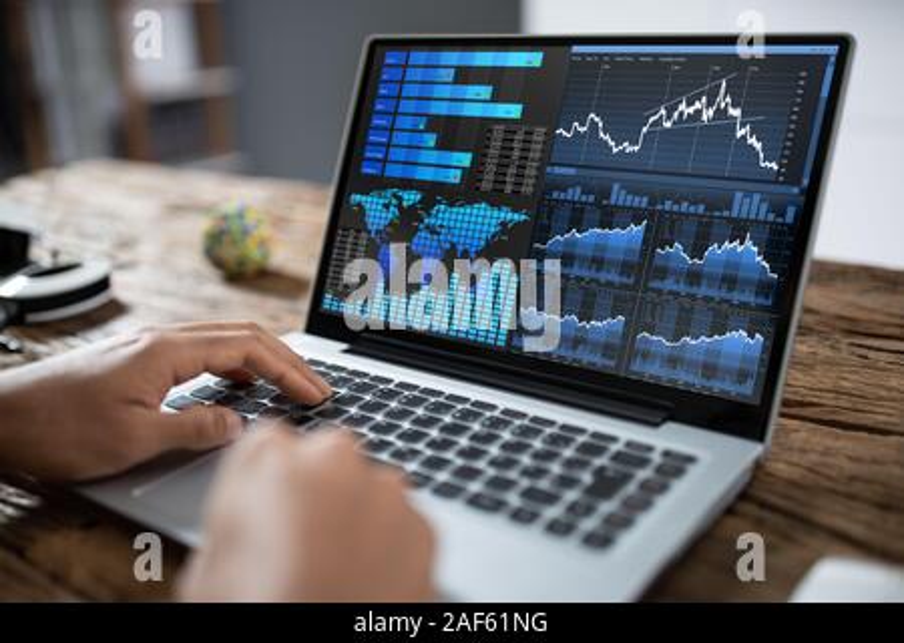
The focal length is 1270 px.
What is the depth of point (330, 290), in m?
0.937
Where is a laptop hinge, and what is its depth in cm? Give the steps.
Position in the image: (515, 380)
Opposite edges: (354, 344), (667, 416)
Span in pixels = √((667 − 354)² + (416 − 344)²) = 321 px
Physical span ≈ 21.3 cm
Distance = focal length × physical span ÷ span in pixels = 1270 × 21.3 ÷ 321 = 84.3 cm
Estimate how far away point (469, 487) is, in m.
0.715
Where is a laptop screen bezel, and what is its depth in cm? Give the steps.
Position in the image: (555, 372)
Opposite edges: (330, 220), (804, 276)
Span in pixels = √((804 − 330)² + (276 − 220)²) = 477 px
Physical span ≈ 29.2 cm
Distance = focal length × physical span ÷ span in pixels = 1270 × 29.2 ÷ 477 = 77.7 cm
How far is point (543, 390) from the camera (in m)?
0.822
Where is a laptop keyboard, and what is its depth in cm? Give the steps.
Position in the image: (479, 453)
Opposite edges: (169, 400), (659, 497)
Span in pixels = √((659 − 169)² + (497 − 400)²) = 500 px
Physical span ≈ 29.1 cm
Distance = focal length × physical span ÷ span in pixels = 1270 × 29.1 ÷ 500 = 73.9 cm
